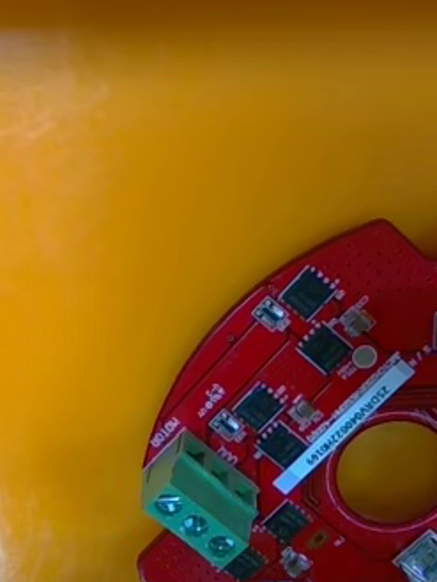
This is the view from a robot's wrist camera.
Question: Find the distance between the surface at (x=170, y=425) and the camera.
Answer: 10.8 cm

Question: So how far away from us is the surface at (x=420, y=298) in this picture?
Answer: 10.4 cm

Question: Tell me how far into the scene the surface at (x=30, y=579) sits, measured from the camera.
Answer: 11.9 cm

